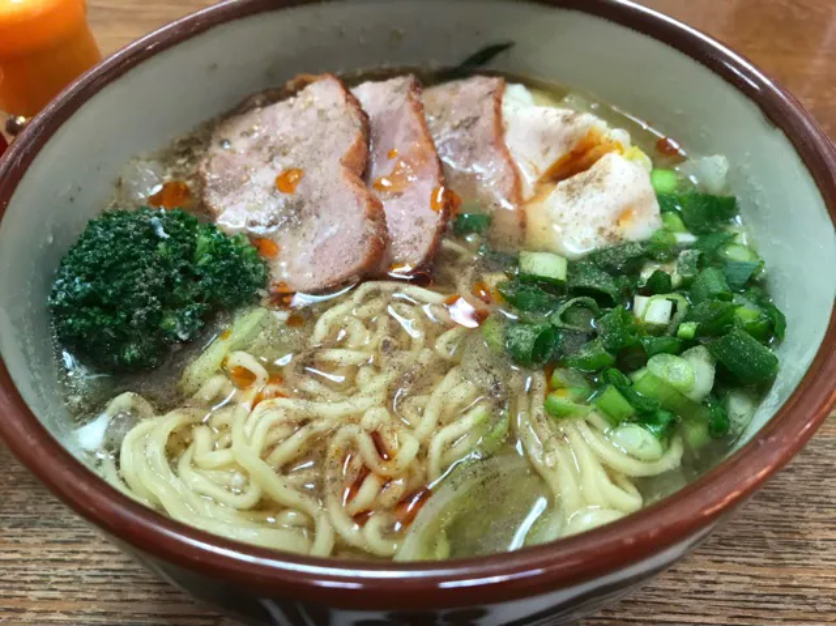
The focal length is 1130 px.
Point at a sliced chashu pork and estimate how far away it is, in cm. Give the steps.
Position in the image: (298, 184)
Opposite edges: (269, 106), (335, 284)
Size in pixels = √((335 - 269)² + (284 - 106)²) = 190 px
True size ≈ 4.6 cm
Distance = focal length · true size / size in pixels = 1130 · 4.6 / 190 = 27.4 cm
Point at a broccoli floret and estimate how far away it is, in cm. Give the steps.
Position in the image: (148, 284)
Opposite edges: (54, 318), (252, 247)
Size in pixels = √((252 - 54)² + (318 - 247)²) = 210 px
True size ≈ 4.6 cm
Distance = focal length · true size / size in pixels = 1130 · 4.6 / 210 = 24.8 cm
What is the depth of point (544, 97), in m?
0.306
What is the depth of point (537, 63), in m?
0.308
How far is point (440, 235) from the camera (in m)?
0.270
